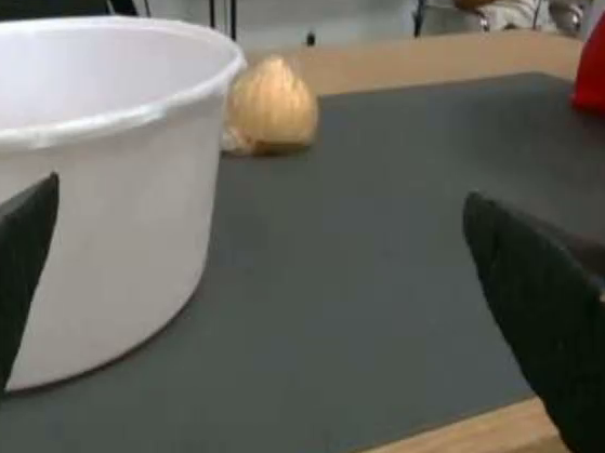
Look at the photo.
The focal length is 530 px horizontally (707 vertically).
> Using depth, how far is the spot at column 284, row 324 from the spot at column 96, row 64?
198 mm.
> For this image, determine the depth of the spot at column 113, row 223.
207 mm.
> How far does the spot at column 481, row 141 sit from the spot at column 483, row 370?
273 mm.
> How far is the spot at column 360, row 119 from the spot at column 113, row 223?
354 mm.
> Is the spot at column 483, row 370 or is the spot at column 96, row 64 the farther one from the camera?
The spot at column 96, row 64.
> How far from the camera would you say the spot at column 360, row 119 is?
526 mm.
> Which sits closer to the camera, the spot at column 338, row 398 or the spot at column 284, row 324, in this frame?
The spot at column 338, row 398.
